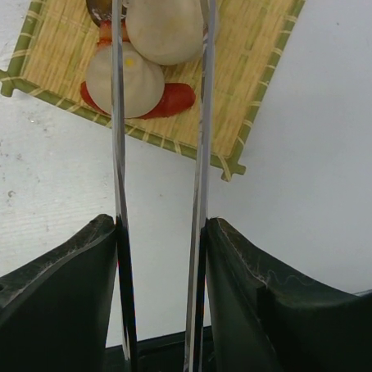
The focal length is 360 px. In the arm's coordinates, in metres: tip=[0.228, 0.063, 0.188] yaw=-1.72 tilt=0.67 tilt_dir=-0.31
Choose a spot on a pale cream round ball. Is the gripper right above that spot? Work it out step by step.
Pale cream round ball: pixel (165, 15)
Going straight down, the gripper lands at: (136, 153)
Error right in the image: about 0.016 m
Error up in the image: about 0.103 m
Image right, in the arm's axes = (cos(yaw), sin(yaw)) = (cos(-1.72), sin(-1.72)) = (-0.149, -0.989)
Image up, in the arm's axes = (-sin(yaw), cos(yaw)) = (0.989, -0.149)
Move = error right * image right + error up * image up = 0.016 * (-0.149, -0.989) + 0.103 * (0.989, -0.149) = (0.099, -0.031) m
Target = tip + move = (0.228, 0.063) + (0.099, -0.031) = (0.327, 0.032) m
Distance to move = sqrt(0.099^2 + (-0.031)^2) = 0.104 m
Lined up (within 0.02 m)? 0.104 >= 0.02, so no
